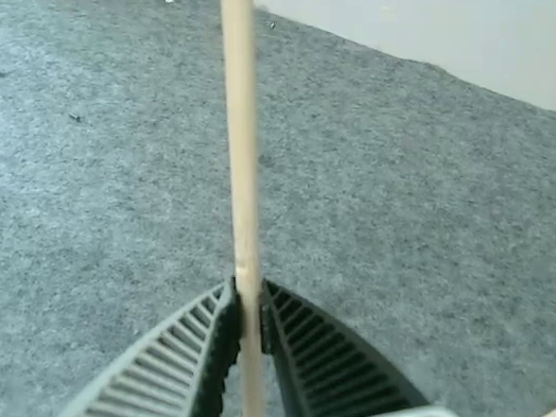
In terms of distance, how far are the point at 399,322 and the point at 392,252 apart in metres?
0.038

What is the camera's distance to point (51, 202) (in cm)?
24.3

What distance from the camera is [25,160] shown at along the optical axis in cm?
25.9

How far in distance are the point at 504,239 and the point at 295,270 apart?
116mm

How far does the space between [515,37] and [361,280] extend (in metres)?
0.231

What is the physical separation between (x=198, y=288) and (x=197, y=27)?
0.716ft

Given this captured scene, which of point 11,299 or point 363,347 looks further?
point 11,299

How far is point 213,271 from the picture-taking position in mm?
224

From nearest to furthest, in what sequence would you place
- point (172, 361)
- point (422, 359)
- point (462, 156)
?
point (172, 361), point (422, 359), point (462, 156)

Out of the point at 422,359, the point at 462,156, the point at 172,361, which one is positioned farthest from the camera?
the point at 462,156

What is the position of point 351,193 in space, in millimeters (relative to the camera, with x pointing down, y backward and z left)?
(-8, -263, -41)

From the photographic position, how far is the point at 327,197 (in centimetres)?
25.9

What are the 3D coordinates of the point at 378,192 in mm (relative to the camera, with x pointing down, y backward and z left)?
(-9, -265, -56)

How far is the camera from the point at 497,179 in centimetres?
28.1

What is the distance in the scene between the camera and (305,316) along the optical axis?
0.108m

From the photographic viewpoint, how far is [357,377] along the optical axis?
0.089m

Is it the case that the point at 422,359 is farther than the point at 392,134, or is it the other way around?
the point at 392,134

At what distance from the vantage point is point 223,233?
23.9cm

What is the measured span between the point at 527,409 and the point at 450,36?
0.265m

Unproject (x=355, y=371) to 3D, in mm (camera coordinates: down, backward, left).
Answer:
(31, -90, -15)

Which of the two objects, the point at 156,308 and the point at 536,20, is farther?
the point at 536,20

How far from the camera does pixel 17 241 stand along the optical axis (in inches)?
8.95

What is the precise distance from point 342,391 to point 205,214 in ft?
0.554
